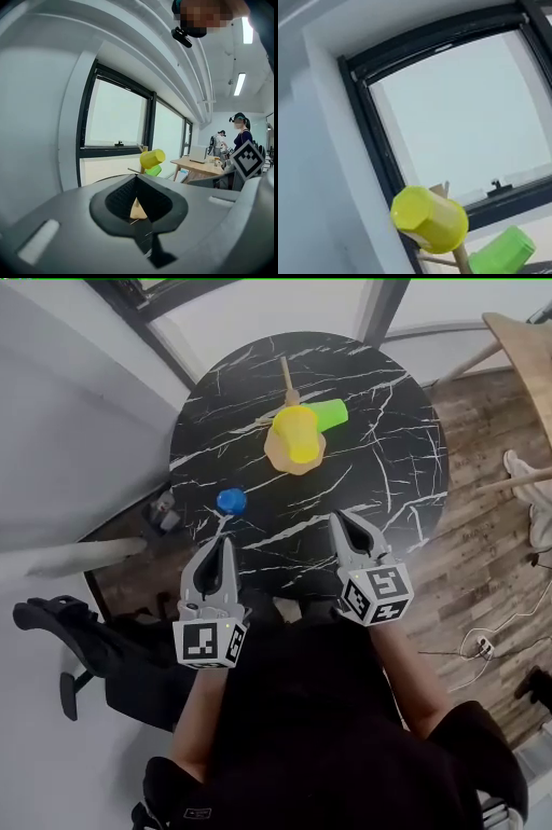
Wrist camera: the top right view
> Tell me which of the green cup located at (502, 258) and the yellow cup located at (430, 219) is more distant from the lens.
the green cup
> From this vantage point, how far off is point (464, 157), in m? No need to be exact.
around 0.89 metres
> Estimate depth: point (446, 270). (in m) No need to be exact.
around 0.76 metres
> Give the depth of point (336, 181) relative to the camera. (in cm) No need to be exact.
around 57 centimetres
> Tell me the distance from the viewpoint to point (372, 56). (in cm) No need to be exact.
around 100 centimetres
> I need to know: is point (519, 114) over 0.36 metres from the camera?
yes
